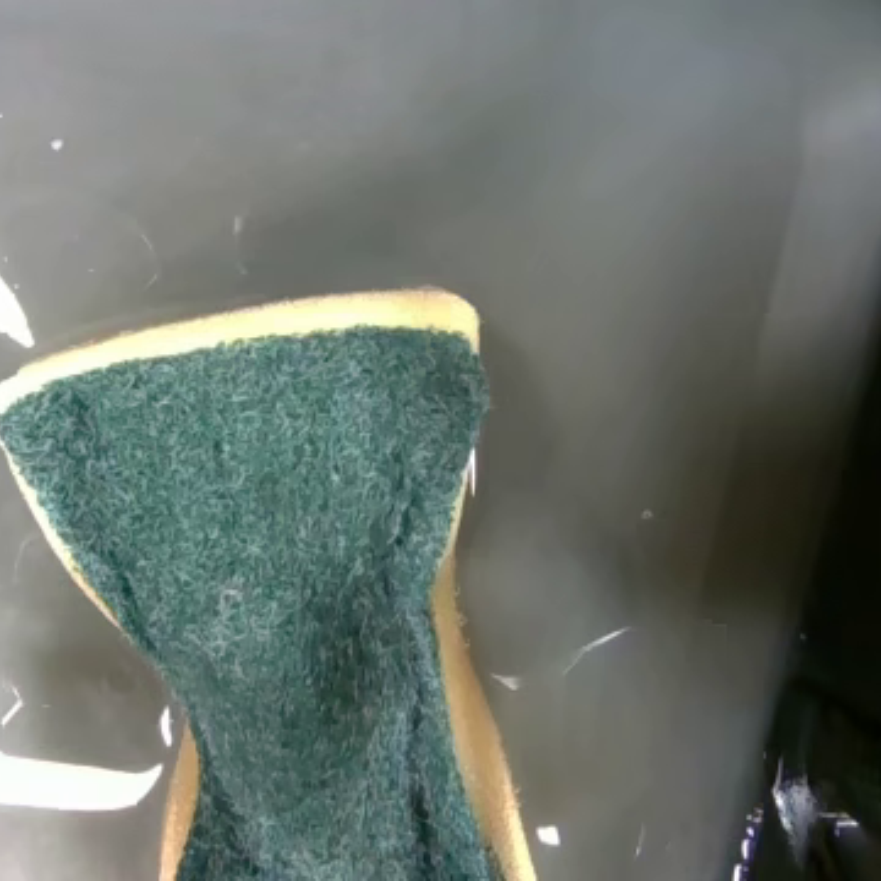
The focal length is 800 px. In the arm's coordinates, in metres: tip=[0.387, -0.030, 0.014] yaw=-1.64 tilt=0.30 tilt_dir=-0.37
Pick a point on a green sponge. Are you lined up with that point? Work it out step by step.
Green sponge: pixel (287, 613)
Spot straight below the gripper: (366, 723)
Error right in the picture ≈ -0.009 m
Error up in the picture ≈ 0.015 m
Picture right, in the arm's axes = (cos(yaw), sin(yaw)) = (cos(-1.64), sin(-1.64)) = (-0.069, -0.998)
Picture up, in the arm's axes = (-sin(yaw), cos(yaw)) = (0.998, -0.069)
Move = error right · picture right + error up · picture up = -0.009 · (-0.069, -0.998) + 0.015 · (0.998, -0.069) = (0.016, 0.008) m
New position = tip + move = (0.387, -0.030) + (0.016, 0.008) = (0.403, -0.022) m
Distance to move = √(0.016² + 0.008²) = 0.018 m
Lined up (within 0.02 m)? 0.018 < 0.02, so yes
